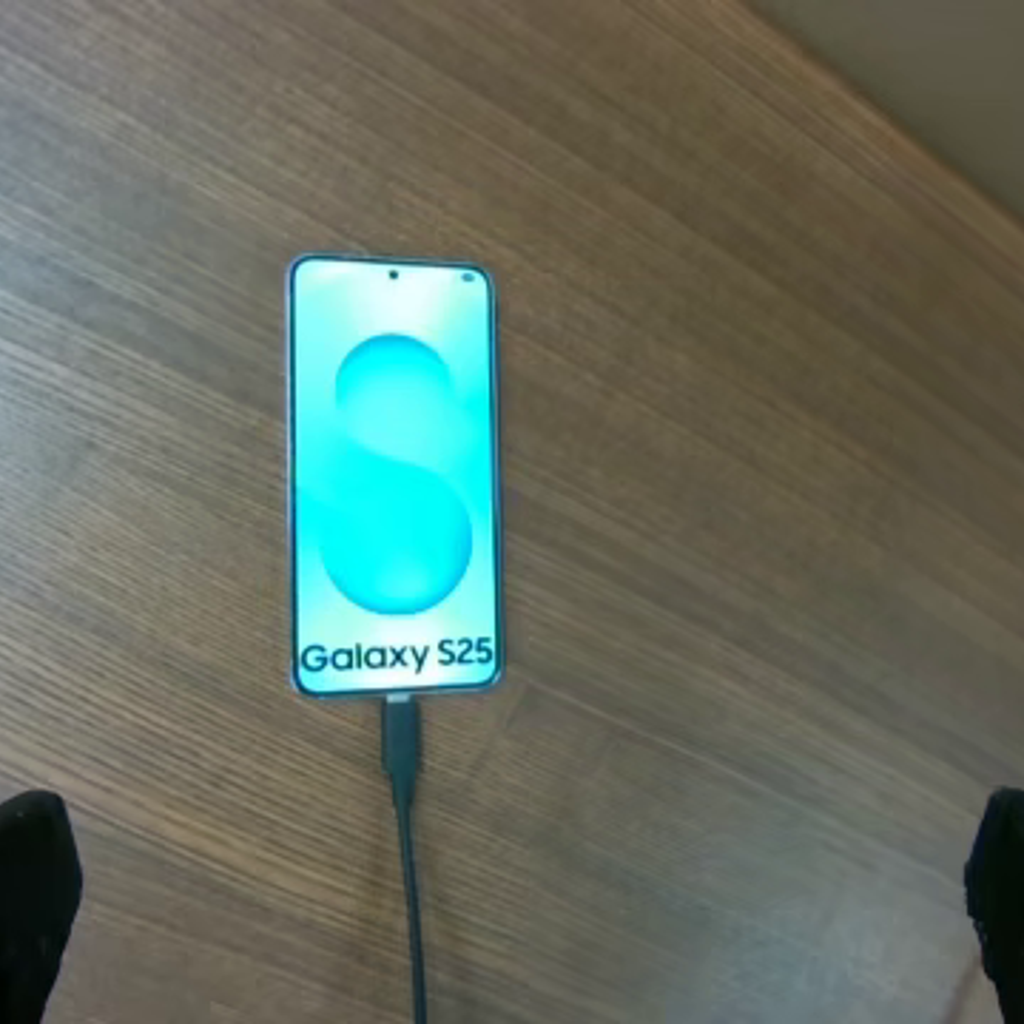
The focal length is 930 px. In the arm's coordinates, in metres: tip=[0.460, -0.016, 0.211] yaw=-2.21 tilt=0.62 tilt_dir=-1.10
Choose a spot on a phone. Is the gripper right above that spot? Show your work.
Phone: at (393, 317)
Where the gripper would land: (321, 673)
Gap right in the picture: about 0.020 m
Gap up in the picture: about 0.122 m
Picture right, in the arm's axes = (cos(yaw), sin(yaw)) = (cos(-2.21), sin(-2.21)) = (-0.597, -0.803)
Picture up, in the arm's axes = (-sin(yaw), cos(yaw)) = (0.803, -0.597)
Move = gap right * picture right + gap up * picture up = 0.020 * (-0.597, -0.803) + 0.122 * (0.803, -0.597) = (0.086, -0.089) m
Target = tip + move = (0.460, -0.016) + (0.086, -0.089) = (0.546, -0.105) m
Length of the move = sqrt(0.086^2 + (-0.089)^2) = 0.124 m
Lined up (within 0.02 m)? 0.124 >= 0.02, so no
